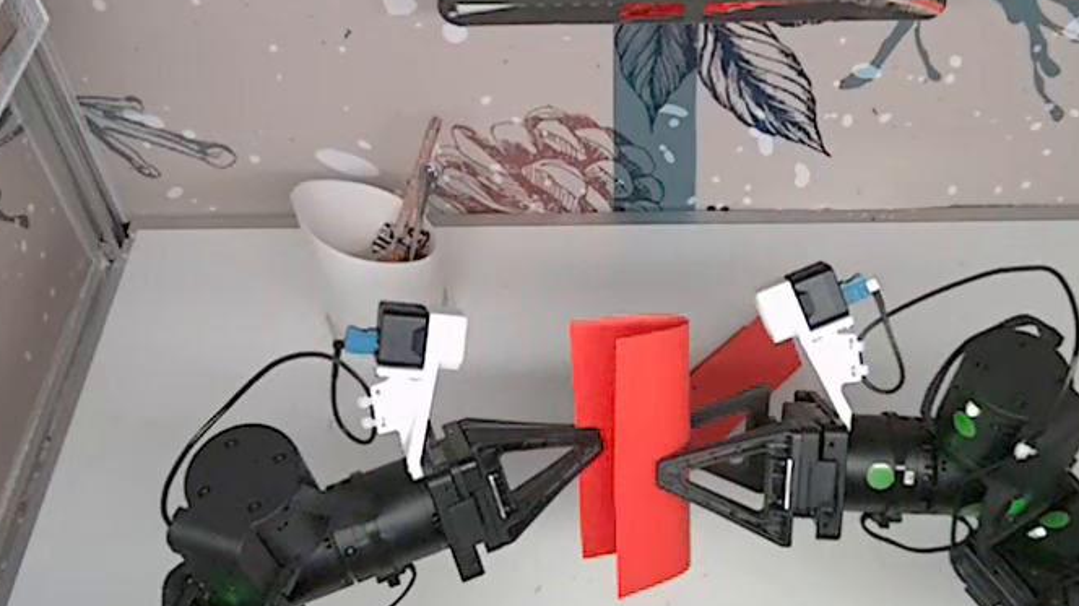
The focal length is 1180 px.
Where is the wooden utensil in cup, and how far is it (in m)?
(397, 241), 1.111 m
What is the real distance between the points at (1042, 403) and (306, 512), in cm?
37.6
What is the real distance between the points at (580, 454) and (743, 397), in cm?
11.2
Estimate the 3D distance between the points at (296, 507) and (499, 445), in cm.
12.3
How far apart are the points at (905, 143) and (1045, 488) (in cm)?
65.4
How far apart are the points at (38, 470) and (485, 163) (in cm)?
52.4
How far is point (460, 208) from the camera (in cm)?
127.5
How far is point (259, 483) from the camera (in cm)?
57.4
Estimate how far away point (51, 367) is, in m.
1.182
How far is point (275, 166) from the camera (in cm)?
123.9
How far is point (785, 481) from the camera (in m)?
0.625
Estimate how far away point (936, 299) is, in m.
0.661
